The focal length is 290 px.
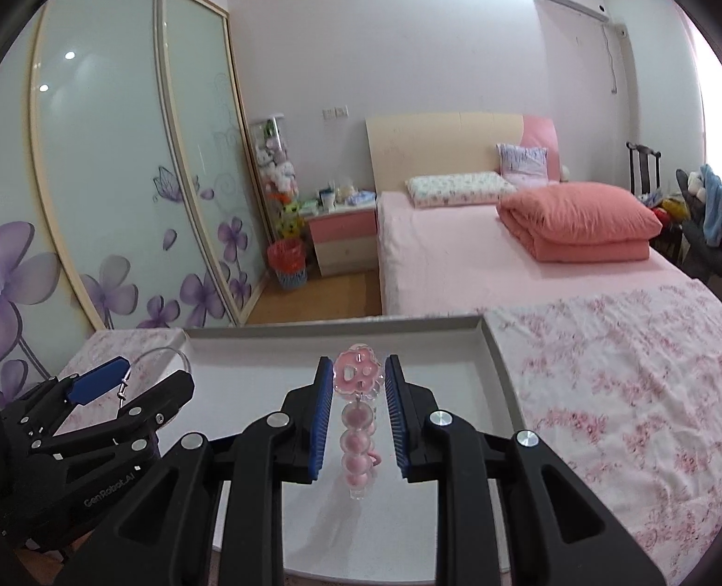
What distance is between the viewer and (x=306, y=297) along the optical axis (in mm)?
1823

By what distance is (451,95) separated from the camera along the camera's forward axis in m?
1.625

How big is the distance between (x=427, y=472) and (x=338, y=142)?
213.8cm

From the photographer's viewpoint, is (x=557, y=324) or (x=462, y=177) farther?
(x=462, y=177)

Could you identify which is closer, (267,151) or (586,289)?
(586,289)

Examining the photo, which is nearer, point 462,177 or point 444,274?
point 444,274

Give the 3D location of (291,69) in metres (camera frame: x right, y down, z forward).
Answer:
(-0.496, -1.612, 1.565)

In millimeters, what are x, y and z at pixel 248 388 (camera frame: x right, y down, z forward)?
(-106, 91, 247)

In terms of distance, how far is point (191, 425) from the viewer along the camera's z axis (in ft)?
0.690

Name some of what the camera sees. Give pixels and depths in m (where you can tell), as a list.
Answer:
- bracelet (357,428)
- tray (494,357): 0.207 m
- pink floral cloth (629,386)
- bangle (174,352)

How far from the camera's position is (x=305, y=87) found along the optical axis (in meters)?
1.647

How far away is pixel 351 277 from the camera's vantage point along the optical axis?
1940 mm

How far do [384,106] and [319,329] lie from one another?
1985mm

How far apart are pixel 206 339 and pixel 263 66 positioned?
219.7 cm

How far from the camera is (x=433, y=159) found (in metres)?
1.822

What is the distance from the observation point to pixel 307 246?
202.9cm

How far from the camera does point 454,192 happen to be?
5.016 ft

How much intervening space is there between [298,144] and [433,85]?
1.080 metres
